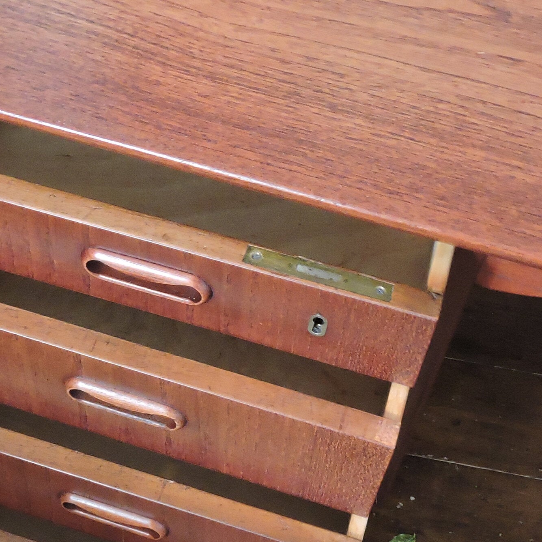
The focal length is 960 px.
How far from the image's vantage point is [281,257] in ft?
2.31

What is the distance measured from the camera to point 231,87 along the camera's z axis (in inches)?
26.7

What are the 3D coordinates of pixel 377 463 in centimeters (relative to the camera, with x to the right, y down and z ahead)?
(9, 16, 77)

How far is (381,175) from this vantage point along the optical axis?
25.1 inches

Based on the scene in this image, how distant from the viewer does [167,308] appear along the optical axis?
2.55 feet

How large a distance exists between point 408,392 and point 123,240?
25 centimetres

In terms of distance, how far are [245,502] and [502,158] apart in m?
0.47

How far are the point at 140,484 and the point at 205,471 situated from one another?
11cm

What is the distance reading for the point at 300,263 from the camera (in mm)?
699

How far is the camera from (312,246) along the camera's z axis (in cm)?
82

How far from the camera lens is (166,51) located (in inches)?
27.4

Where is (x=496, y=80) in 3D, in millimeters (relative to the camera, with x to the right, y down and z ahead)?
(165, -140, 693)

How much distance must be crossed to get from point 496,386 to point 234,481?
0.54 meters

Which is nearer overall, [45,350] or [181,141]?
[181,141]

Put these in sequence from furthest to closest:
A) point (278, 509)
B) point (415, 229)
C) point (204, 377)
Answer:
point (278, 509)
point (204, 377)
point (415, 229)

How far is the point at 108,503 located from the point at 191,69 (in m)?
0.45

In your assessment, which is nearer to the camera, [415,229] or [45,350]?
[415,229]

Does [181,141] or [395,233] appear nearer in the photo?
[181,141]

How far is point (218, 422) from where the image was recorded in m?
0.81

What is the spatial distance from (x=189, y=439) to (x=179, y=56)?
342 mm

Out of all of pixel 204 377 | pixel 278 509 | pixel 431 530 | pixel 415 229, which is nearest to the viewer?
pixel 415 229

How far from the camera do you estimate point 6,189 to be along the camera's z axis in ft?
2.42

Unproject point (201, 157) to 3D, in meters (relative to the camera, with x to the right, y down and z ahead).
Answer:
(-0.04, -0.07, 0.64)
